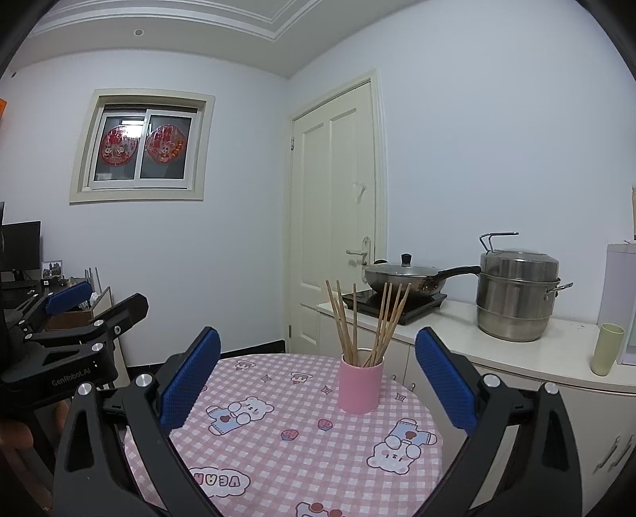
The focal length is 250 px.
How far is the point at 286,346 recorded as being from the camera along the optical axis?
2.052 m

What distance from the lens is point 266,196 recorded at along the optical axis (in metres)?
1.876

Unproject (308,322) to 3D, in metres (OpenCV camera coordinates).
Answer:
(-0.064, 0.472, 1.798)

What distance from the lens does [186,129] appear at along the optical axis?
149.3 cm

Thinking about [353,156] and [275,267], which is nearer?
[353,156]

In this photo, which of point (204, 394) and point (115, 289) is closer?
point (204, 394)

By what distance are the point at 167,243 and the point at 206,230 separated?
0.993ft

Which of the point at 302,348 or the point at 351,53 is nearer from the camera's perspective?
the point at 351,53

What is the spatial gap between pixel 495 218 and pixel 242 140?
69.46 inches

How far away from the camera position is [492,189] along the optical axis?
776 mm

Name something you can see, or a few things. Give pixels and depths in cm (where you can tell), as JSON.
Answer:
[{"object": "pale green tumbler", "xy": [606, 350]}, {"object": "white counter", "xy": [497, 350], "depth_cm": 45.6}, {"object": "lidded wok", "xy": [402, 276], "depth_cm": 74.6}, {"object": "tall steel steamer pot", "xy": [516, 294], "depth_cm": 47.1}, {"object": "round table", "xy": [278, 457], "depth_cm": 27.7}, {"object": "pink cup", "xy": [361, 384], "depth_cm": 38.3}]

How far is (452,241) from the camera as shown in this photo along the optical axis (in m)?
0.939

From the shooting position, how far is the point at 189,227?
1.536 metres

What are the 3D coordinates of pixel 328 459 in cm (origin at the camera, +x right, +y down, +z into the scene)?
(1.7, 29.8, 27.6)

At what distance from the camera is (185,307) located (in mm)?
1548

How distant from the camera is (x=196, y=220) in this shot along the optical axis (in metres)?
1.565

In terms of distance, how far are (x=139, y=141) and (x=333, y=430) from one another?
1.984m

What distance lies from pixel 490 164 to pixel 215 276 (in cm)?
178.6
